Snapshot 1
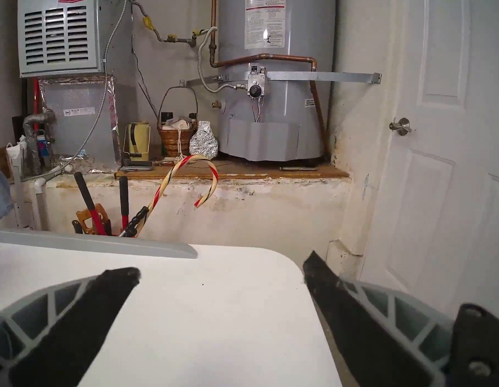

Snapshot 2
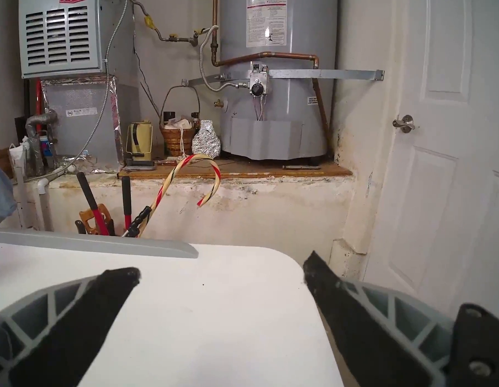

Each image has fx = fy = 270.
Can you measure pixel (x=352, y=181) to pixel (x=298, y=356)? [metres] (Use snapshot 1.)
1.29 metres
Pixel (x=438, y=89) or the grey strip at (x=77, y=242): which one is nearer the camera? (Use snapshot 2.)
the grey strip at (x=77, y=242)
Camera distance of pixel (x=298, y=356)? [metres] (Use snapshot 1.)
0.18 metres
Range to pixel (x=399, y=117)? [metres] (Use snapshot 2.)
1.09 metres
